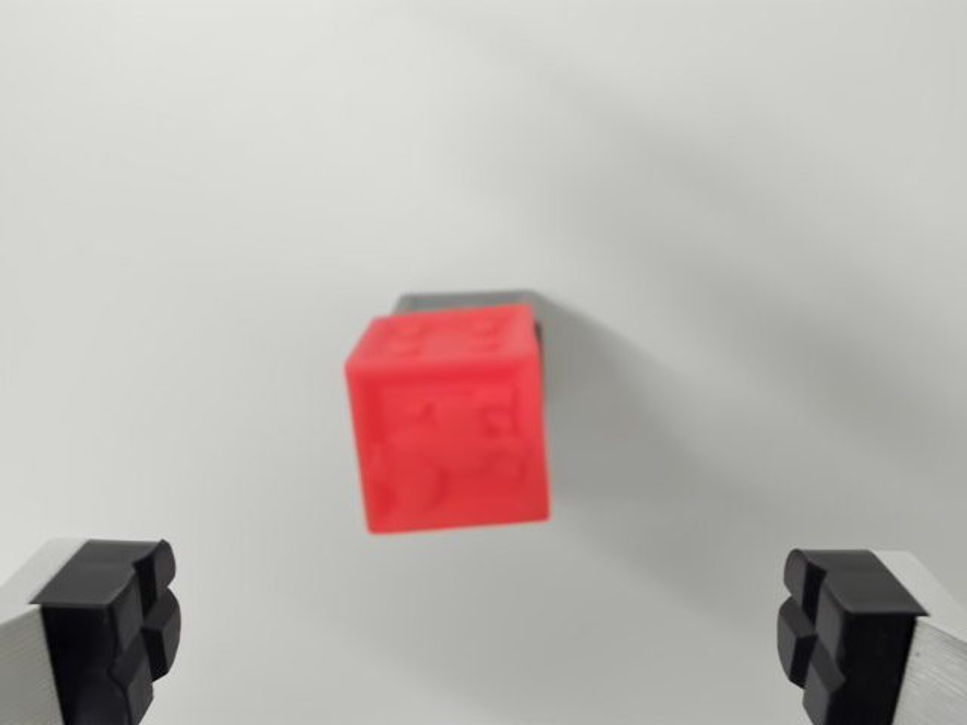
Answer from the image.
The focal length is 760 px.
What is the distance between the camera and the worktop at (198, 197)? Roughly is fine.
I'd say 301 mm.
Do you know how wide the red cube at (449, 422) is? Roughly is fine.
Maybe 53 mm.
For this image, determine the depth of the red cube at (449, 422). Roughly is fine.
214 mm, roughly.
